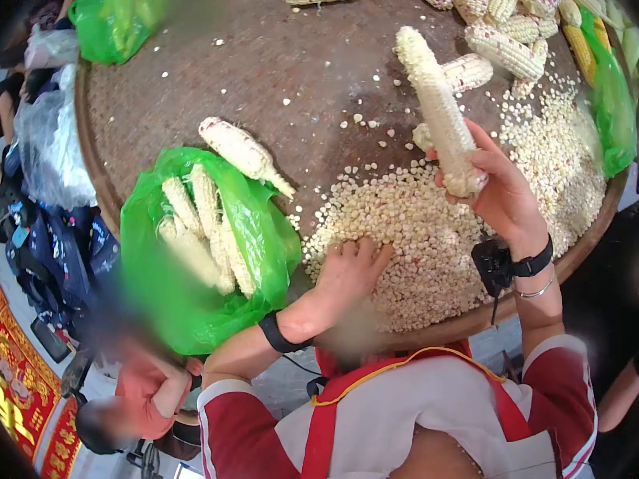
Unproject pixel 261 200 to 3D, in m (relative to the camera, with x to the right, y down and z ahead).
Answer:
(-0.078, -0.052, 0.319)

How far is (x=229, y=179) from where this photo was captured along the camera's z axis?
312 millimetres

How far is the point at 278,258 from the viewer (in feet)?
1.090

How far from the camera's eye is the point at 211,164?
29.8 centimetres

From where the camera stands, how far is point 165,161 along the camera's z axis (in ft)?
0.989

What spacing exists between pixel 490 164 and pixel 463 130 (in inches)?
1.52

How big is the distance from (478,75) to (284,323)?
40.9 centimetres

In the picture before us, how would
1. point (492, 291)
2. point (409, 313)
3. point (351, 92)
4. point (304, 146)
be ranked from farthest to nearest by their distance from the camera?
point (409, 313), point (304, 146), point (351, 92), point (492, 291)

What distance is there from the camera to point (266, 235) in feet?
1.032

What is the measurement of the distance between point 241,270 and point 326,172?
0.637 feet

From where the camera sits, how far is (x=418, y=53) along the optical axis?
0.529 feet

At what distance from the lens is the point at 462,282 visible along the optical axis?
0.380 meters

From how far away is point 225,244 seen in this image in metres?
0.341

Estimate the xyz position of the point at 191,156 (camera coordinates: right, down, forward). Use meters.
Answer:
(-0.185, -0.118, 0.302)

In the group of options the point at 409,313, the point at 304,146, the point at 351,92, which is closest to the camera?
the point at 351,92

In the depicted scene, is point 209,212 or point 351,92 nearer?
point 351,92

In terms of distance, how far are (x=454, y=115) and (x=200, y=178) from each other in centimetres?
34.4

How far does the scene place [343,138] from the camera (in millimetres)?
320

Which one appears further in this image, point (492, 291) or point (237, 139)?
point (237, 139)

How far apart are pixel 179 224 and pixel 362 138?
0.323m

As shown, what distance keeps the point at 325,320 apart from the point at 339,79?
0.317 meters

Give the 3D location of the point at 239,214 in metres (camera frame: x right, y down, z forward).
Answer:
(-0.101, -0.031, 0.298)

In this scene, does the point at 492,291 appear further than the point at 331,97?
No
